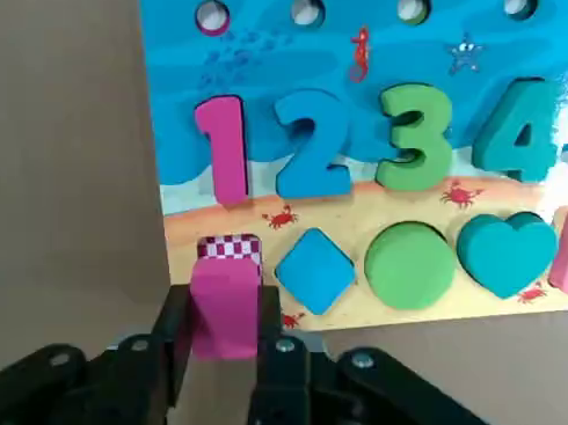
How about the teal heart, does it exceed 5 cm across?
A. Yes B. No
B.
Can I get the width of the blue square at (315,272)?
2.7 cm
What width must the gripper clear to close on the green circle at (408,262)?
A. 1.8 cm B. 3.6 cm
B.
